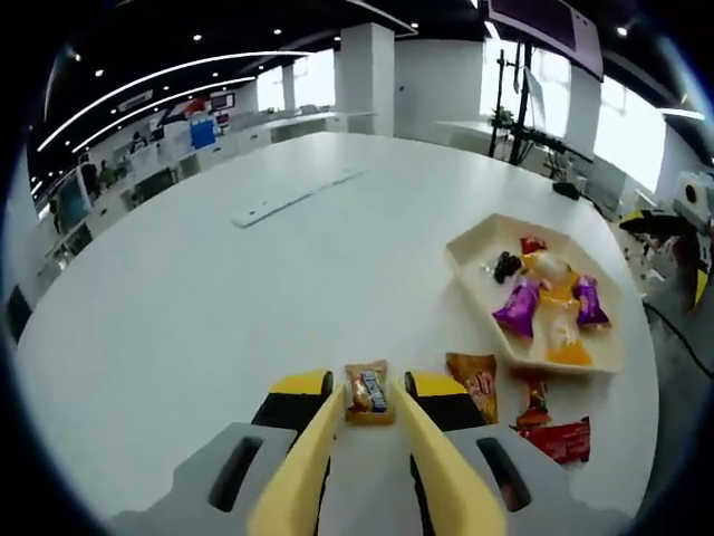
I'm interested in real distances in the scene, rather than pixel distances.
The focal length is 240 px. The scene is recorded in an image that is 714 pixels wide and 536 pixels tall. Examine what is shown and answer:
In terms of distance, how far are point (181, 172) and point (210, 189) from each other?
237.7cm

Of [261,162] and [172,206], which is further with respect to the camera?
[261,162]

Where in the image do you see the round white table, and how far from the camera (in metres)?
(223, 290), 0.205 metres

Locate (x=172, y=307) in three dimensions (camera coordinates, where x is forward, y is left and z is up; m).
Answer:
(0.185, 0.206, -0.039)

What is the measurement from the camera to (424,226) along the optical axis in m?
0.288

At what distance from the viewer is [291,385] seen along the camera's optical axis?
0.088 m

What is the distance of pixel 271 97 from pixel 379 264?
670.3 centimetres

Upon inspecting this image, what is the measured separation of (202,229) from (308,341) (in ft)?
0.937

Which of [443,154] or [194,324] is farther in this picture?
[443,154]

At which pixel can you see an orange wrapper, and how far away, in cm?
[474, 383], 12.1 cm

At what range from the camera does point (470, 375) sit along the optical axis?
0.127 meters

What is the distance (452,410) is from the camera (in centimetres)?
6.8

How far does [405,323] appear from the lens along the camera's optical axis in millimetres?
178

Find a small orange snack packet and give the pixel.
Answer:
(368, 393)

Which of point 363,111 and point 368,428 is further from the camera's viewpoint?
point 363,111

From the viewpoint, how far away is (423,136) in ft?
13.703

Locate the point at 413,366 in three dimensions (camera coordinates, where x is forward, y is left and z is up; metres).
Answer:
(0.148, -0.032, -0.065)

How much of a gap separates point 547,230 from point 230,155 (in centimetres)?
233.6

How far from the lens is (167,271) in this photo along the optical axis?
229 mm

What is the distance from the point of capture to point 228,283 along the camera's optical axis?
8.39 inches
